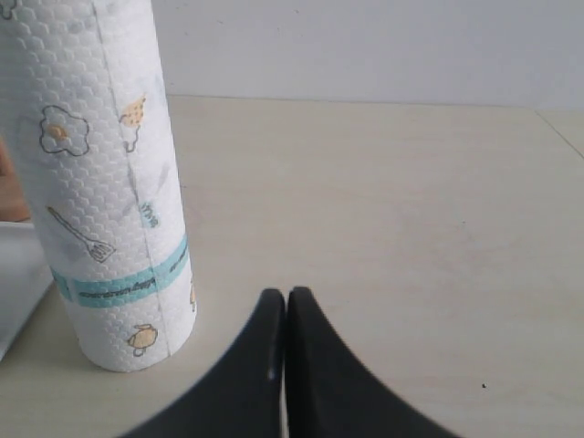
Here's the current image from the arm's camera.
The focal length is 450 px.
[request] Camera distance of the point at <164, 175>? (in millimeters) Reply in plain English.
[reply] The depth of the point at <164, 175> is 246 mm.
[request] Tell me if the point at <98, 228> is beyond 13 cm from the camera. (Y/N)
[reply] Y
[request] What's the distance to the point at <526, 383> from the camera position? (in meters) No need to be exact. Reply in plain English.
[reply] The depth of the point at <526, 383> is 0.29 m.
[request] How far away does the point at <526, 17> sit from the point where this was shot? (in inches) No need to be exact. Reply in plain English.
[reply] The distance from the camera to the point at <526, 17> is 23 in.
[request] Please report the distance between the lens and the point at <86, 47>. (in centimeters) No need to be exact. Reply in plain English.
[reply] In this image, the depth of the point at <86, 47> is roughly 19 cm.
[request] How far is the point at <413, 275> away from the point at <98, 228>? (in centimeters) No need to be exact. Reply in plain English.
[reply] Between the point at <413, 275> and the point at <98, 228>, the distance is 25 cm.
